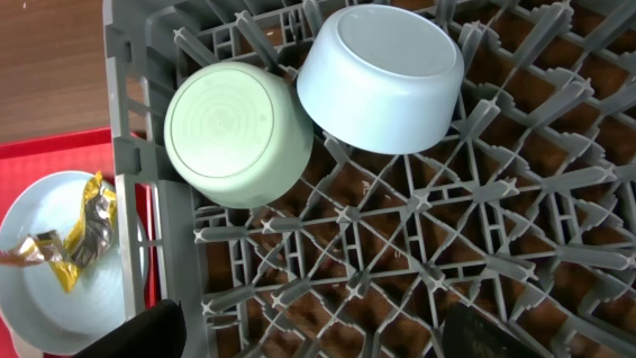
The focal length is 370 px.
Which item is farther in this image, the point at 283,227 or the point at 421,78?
the point at 283,227

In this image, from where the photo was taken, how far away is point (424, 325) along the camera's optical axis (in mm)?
297

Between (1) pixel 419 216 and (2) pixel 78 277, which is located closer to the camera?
(1) pixel 419 216

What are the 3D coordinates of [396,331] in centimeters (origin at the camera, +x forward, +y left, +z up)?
(30.9, -6.6, -13.0)

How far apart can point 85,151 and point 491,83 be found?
16.16 inches

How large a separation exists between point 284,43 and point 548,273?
0.297 m

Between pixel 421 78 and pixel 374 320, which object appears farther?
pixel 374 320

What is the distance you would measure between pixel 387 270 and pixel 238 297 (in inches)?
4.97

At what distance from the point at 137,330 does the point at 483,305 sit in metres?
0.288

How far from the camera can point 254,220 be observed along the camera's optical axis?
33.4cm

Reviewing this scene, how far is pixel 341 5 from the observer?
1.133 feet

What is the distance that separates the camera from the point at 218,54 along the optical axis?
361 mm

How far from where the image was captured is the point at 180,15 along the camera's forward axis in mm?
334

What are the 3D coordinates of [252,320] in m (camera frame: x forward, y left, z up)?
(0.332, 0.061, -0.130)

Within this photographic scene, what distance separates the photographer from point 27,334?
0.362m

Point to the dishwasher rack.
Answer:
(493,208)

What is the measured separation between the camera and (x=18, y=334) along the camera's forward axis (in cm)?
36.1

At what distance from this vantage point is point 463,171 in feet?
1.011
